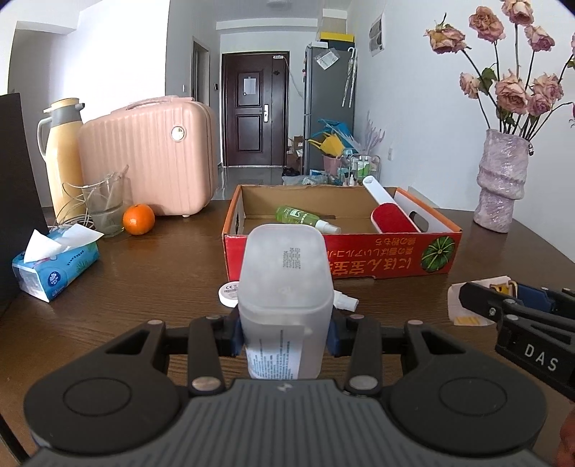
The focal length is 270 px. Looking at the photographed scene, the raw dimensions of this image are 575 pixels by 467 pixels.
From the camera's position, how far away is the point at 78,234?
327 mm

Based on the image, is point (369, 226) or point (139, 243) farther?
point (369, 226)

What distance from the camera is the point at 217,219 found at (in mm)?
529

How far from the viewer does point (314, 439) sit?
0.04 meters

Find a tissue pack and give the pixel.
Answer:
(53, 263)

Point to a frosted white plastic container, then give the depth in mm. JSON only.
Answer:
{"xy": [283, 287], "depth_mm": 110}

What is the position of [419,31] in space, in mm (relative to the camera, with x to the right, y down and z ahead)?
(777, -1205, 1061)

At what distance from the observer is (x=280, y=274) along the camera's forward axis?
116 millimetres

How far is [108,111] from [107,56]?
67.8 cm

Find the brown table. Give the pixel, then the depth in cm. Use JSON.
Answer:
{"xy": [143, 283], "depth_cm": 32.8}

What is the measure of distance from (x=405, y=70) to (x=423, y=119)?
0.45 m

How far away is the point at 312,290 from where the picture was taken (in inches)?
4.29

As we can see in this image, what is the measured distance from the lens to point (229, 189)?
353.7 centimetres

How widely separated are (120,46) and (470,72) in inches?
124.15

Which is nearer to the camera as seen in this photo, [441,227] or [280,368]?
[280,368]

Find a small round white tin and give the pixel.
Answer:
(230, 292)

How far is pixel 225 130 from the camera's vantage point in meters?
4.49

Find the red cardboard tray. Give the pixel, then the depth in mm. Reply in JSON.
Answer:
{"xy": [360, 257], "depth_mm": 327}

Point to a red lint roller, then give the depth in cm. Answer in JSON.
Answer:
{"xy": [390, 214], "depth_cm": 41.2}

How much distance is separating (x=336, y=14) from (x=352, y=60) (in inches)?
42.20

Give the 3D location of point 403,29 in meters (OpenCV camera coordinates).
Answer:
(0.784, -1.400, 1.254)

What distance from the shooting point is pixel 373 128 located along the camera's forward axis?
214.8 centimetres

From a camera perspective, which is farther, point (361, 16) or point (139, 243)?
point (361, 16)
